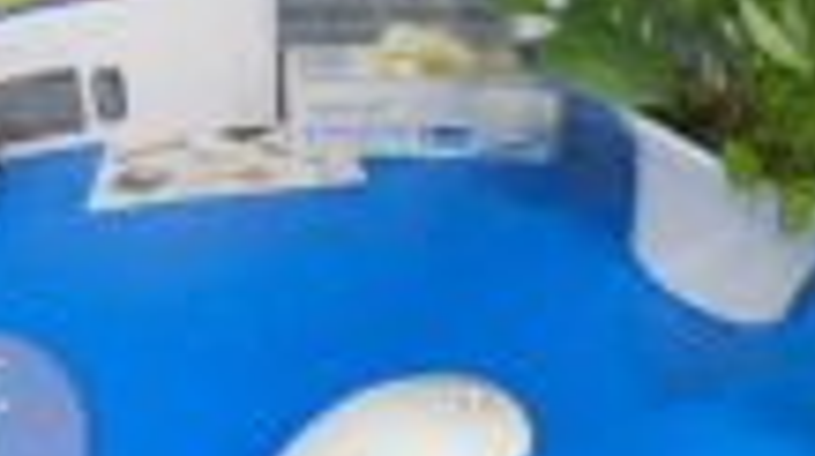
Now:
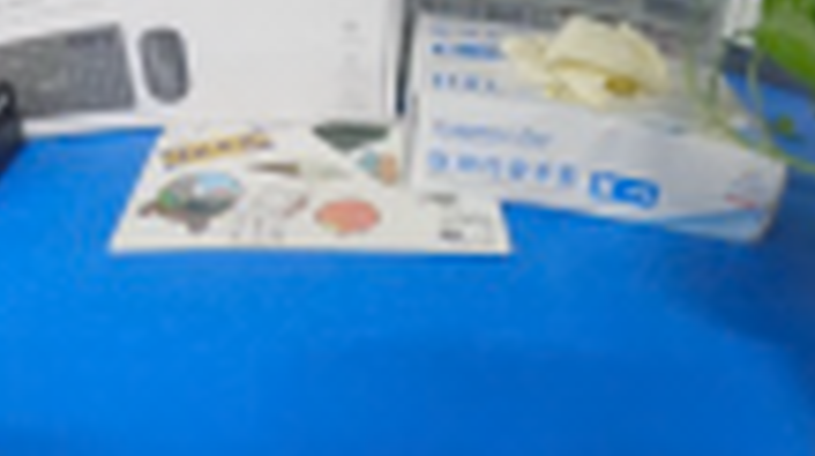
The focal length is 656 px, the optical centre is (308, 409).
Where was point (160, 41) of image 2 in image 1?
[106, 76]
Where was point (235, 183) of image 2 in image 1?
[169, 168]
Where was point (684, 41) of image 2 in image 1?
[483, 36]
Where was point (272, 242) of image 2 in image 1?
[204, 194]
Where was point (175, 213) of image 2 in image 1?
[131, 186]
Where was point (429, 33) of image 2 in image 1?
[296, 54]
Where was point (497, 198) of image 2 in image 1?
[354, 154]
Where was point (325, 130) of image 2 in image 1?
[227, 132]
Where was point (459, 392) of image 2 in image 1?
[343, 250]
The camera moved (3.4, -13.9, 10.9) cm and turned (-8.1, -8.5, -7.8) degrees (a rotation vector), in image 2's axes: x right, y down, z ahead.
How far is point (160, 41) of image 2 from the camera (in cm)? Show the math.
In image 1: (106, 76)
Lens distortion: too large to triangulate
Depth ≈ 35.1 cm
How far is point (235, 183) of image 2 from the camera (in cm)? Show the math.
In image 1: (169, 168)
Lens distortion: too large to triangulate
Depth ≈ 35.7 cm
